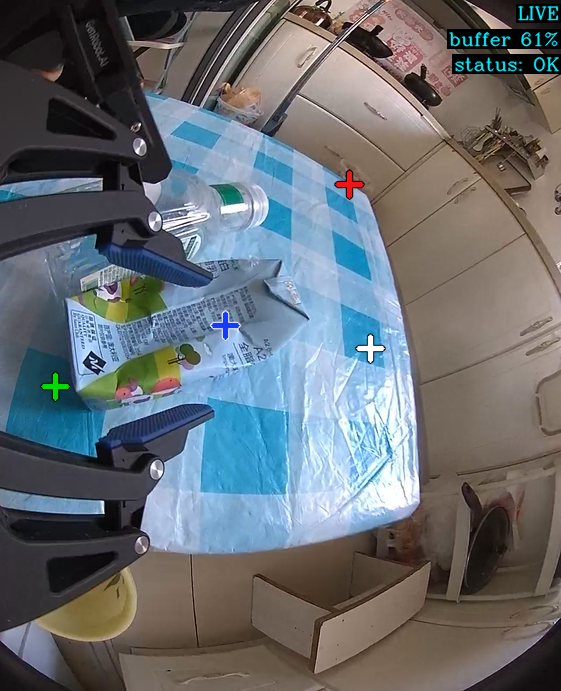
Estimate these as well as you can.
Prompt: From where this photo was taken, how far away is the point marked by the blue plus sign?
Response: 13.1 cm.

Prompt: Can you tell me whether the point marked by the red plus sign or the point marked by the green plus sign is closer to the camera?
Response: The point marked by the green plus sign.

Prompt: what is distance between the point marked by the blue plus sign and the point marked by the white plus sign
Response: 16.5 cm.

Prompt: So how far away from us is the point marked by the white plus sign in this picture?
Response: 24.5 cm.

